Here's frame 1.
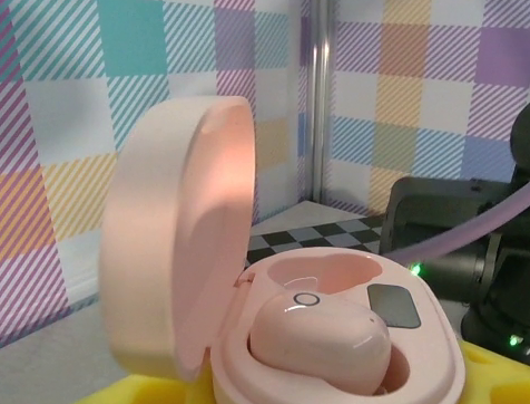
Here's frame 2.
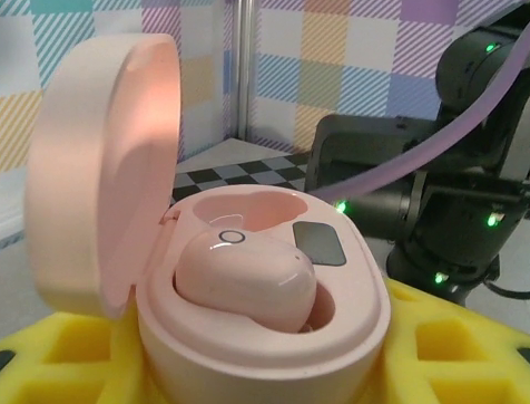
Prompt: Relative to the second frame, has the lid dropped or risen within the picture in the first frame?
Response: dropped

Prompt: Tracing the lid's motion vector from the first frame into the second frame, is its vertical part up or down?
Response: up

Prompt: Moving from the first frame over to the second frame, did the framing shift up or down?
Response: down

